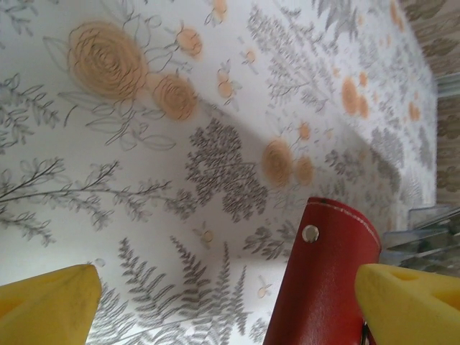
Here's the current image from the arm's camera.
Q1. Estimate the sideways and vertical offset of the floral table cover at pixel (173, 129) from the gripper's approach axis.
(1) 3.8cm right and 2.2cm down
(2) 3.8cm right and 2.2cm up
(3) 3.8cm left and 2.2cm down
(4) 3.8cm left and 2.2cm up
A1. (4)

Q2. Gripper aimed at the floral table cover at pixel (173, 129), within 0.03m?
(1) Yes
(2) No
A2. (2)

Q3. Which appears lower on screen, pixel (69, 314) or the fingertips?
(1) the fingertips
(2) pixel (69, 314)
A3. (2)

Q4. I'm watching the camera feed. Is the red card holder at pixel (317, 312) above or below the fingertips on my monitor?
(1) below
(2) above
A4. (1)

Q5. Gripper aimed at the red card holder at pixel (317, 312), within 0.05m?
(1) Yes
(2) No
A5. (1)

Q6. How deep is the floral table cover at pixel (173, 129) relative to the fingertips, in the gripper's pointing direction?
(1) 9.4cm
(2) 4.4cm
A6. (1)

